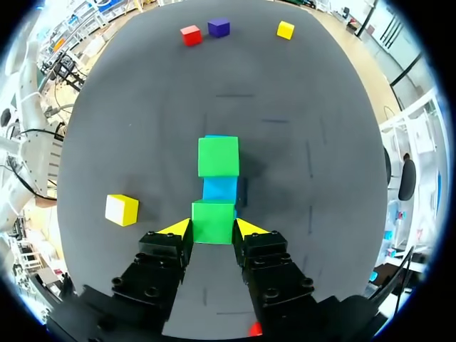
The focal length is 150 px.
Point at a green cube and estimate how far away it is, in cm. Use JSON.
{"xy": [219, 151], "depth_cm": 11.1}
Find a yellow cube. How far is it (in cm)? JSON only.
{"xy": [121, 211], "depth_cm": 13.6}
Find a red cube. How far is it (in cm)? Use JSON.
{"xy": [192, 40], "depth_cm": 19.8}
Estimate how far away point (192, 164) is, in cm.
17.0
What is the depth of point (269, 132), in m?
0.17
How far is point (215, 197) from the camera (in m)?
0.13
